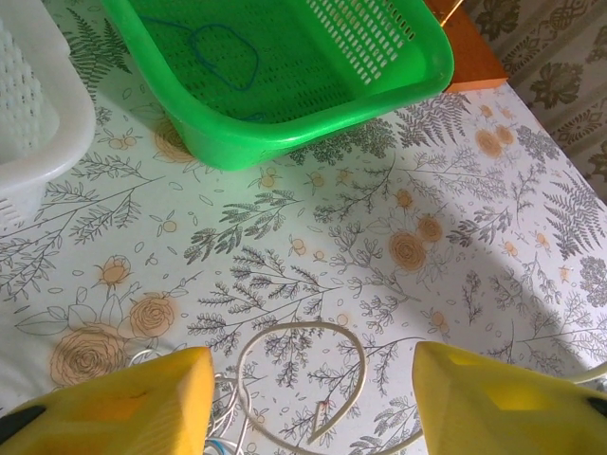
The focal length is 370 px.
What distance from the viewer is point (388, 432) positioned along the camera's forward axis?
0.267 meters

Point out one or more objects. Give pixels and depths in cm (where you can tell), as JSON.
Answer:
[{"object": "green basket", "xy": [285, 86], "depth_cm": 35.9}, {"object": "blue cord", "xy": [223, 57]}]

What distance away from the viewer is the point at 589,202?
1.604 feet

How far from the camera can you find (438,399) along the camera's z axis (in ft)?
0.246

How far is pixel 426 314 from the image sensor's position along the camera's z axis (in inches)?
12.61

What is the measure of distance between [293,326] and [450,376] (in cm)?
20.9

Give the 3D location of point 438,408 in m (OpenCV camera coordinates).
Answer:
(0.027, 0.037, 0.075)

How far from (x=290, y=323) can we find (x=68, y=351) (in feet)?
0.461

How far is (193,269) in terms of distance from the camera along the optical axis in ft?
0.859

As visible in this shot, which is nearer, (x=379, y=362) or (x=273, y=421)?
(x=273, y=421)

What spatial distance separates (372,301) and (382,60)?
0.777ft

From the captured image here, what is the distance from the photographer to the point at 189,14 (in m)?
0.348

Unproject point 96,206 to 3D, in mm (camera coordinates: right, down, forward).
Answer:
(-146, -15, 254)

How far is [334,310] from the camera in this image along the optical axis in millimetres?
290

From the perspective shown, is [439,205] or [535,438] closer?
[535,438]

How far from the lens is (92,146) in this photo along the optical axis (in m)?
0.269

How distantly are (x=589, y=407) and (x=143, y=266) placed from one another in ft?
0.807

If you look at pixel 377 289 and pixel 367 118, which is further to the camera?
pixel 377 289
